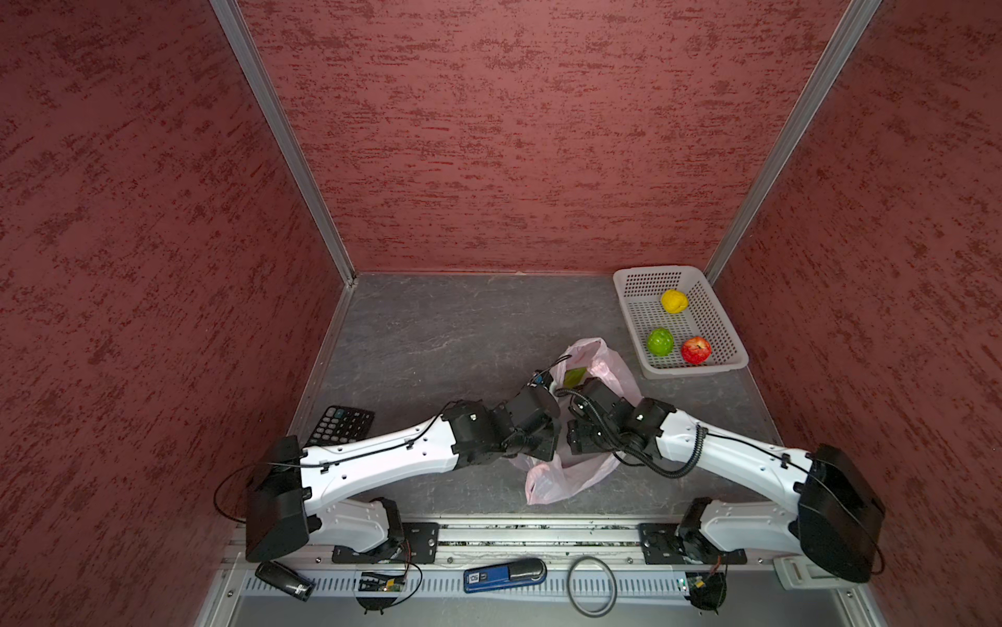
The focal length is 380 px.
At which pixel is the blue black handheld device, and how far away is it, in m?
(532, 569), 0.677 m
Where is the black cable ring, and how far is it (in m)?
(588, 557), 0.733 m
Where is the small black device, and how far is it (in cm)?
(290, 582), 68.5 cm
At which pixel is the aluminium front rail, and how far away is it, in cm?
(592, 544), 76.5 cm
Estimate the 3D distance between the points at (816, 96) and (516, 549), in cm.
116.0
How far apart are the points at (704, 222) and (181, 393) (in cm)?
129.4
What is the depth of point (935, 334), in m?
0.61
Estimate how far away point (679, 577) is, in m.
0.73
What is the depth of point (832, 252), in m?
0.81
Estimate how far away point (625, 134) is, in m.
0.91
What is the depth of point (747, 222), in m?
1.09
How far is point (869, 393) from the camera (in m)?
0.72
